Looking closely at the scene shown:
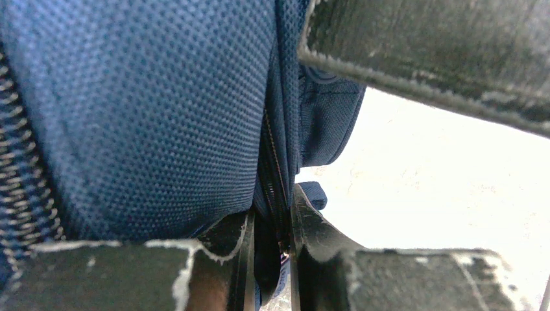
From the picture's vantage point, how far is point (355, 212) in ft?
1.200

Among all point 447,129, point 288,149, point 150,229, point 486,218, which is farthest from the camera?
point 447,129

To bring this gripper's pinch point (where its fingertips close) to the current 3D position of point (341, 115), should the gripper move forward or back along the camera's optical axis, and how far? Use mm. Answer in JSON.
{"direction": "back", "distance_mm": 18}

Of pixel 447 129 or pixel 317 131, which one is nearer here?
pixel 317 131

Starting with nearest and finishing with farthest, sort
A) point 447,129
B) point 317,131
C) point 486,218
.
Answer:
point 317,131
point 486,218
point 447,129

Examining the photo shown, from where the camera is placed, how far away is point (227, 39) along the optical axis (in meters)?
0.074

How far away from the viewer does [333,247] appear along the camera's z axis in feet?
0.233

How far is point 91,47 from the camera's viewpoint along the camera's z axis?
2.53 inches

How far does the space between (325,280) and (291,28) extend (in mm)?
74

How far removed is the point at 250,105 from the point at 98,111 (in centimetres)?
4.2

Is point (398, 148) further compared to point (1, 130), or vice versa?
point (398, 148)

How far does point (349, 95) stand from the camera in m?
0.125

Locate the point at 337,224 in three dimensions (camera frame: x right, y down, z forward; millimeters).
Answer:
(73, 86, 354)

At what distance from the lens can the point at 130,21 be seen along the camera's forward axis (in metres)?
0.062

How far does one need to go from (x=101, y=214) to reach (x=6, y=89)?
3.8 centimetres

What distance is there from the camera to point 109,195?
0.079 m

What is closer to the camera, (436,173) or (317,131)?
(317,131)

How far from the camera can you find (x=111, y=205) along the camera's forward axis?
80mm

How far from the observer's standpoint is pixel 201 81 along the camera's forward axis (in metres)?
0.076

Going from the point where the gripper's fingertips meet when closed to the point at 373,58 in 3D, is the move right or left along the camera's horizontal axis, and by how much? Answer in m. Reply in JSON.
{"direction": "right", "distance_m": 0.016}

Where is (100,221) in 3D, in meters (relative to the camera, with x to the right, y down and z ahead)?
(-0.052, 0.019, 0.081)

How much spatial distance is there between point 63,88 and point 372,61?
0.234 feet

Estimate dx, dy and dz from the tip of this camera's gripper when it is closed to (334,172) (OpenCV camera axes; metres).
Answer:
(0.080, 0.004, 0.246)

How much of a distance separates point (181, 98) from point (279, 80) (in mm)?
36

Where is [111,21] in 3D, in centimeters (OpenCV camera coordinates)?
(-3.7, -3.0, 6.1)

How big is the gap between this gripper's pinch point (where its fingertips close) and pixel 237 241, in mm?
74

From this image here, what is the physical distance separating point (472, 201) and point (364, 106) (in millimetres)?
212
